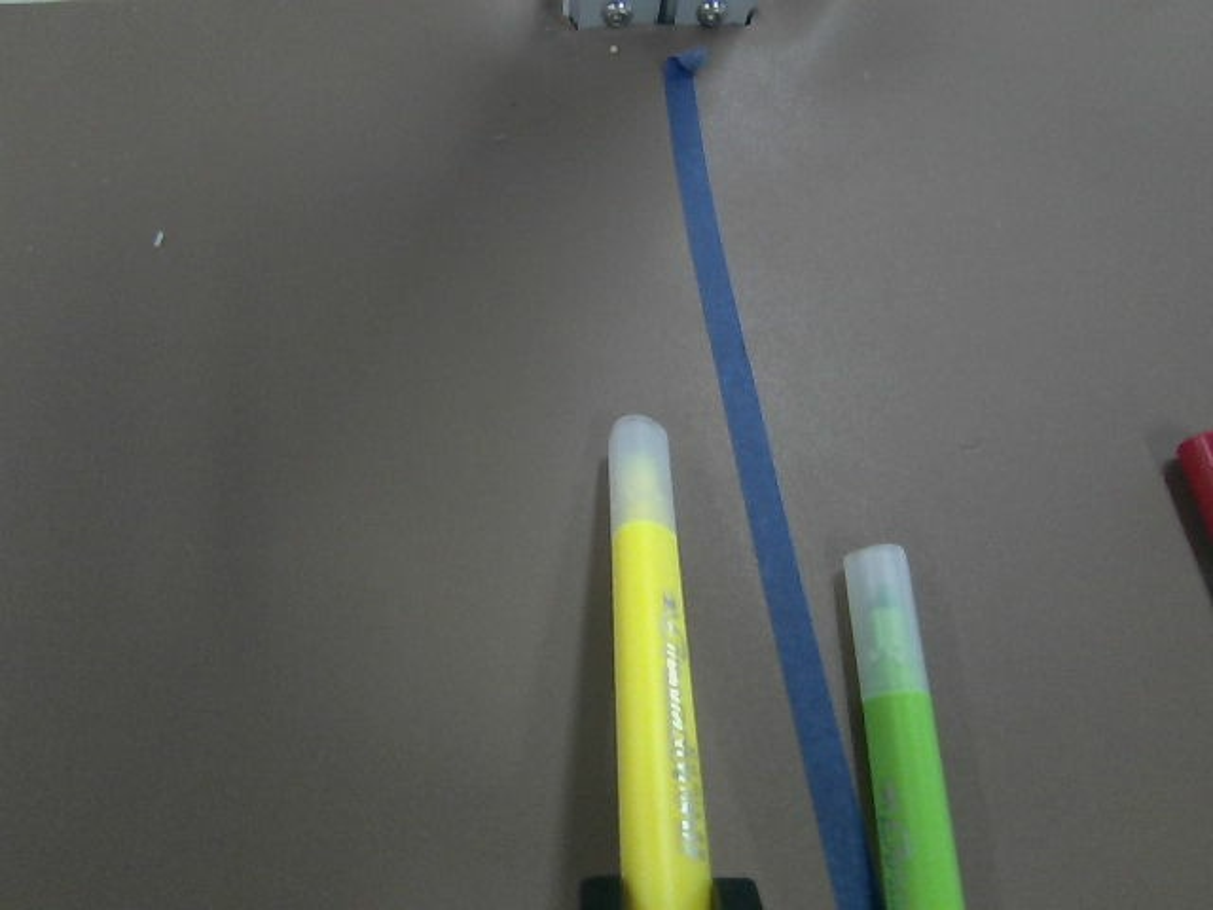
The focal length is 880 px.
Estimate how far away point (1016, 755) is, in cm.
20.4
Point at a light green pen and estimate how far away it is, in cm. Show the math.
Position in the image: (920, 871)
Opposite edges: (867, 734), (934, 725)
Size in pixels = √((934 - 867)² + (734 - 725)²) = 68 px
Physical size ≈ 1.5 cm
Distance = focal length · physical size / size in pixels = 880 · 1.5 / 68 = 19.4 cm
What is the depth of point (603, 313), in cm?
25.5
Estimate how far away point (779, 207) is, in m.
0.28
